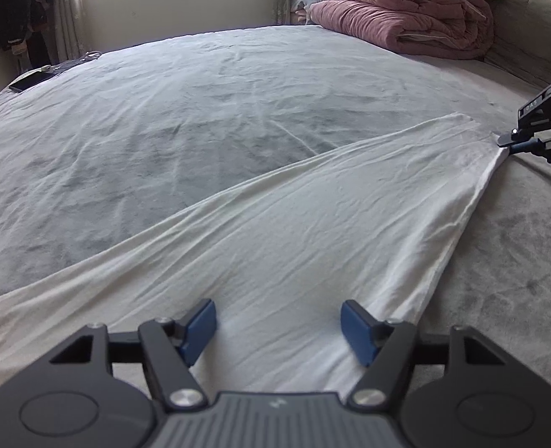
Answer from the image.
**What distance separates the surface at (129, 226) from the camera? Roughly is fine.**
22cm

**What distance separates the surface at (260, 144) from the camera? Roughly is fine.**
31cm

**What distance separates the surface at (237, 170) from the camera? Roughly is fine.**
27cm

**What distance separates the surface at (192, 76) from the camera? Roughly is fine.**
54cm

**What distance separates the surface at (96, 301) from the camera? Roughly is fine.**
16cm

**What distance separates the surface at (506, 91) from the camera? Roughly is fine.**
57cm

